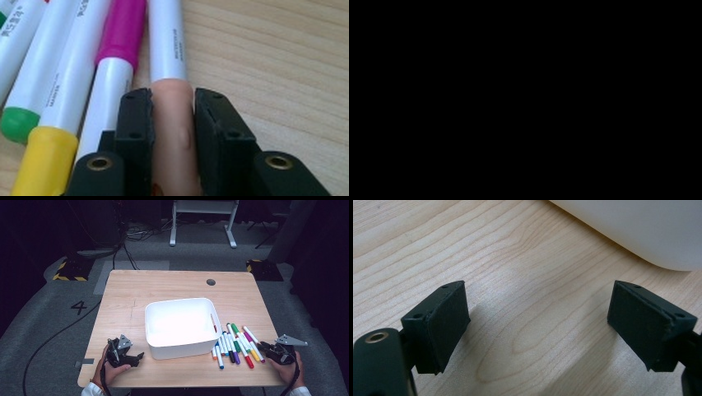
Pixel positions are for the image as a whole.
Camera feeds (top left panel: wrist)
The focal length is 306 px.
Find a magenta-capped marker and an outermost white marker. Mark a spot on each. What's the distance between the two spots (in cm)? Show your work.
Magenta-capped marker: at (121, 29), depth ~ 13.3 cm
Outermost white marker: at (166, 23), depth ~ 11.6 cm
Gap in the image plane ~ 1.8 cm
Depth gap = 13.3 - 11.6 = 1.7 cm
Distance = sqrt(gap in the image plane**2 + depth gap**2) = sqrt(1.8**2 + 1.7**2) = 2.5 cm
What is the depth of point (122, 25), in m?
0.135
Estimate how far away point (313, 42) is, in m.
0.142
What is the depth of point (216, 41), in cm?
14.4
